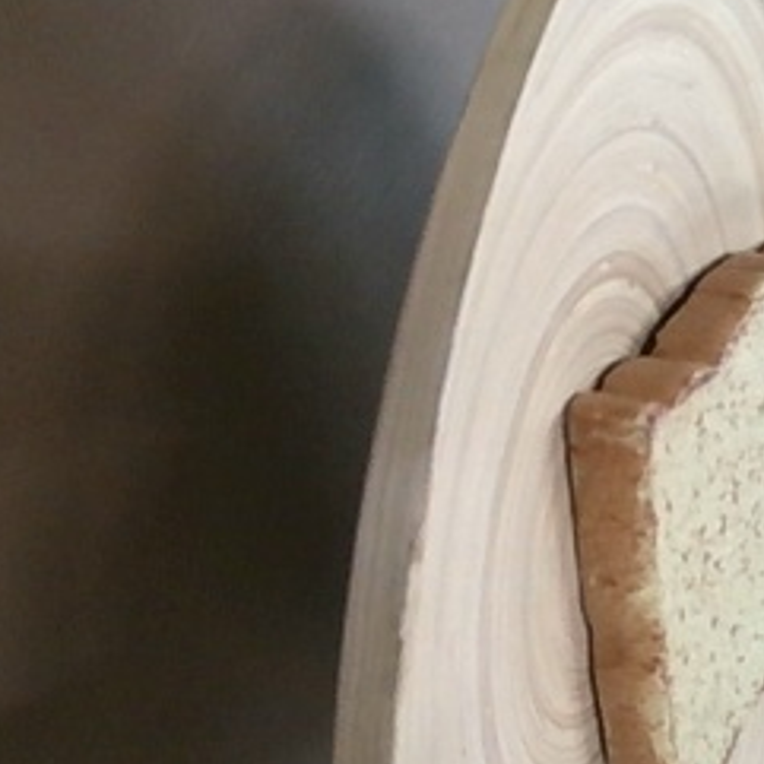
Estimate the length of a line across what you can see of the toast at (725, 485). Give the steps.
Physical size ≈ 11.2 cm
Edge pixels: (712, 265), (740, 736)
Size in pixels = √((740 - 712)² + (736 - 265)²) = 472 px
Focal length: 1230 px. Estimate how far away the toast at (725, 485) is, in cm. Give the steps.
Distance = focal length · physical size / size in pixels = 1230 · 11.2 / 472 = 29.2 cm
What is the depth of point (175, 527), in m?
0.25
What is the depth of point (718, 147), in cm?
26.8
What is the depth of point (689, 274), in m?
0.27
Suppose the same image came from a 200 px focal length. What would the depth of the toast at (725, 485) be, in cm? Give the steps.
Distance = focal length · physical size / size in pixels = 200 · 11.2 / 472 = 4.7 cm
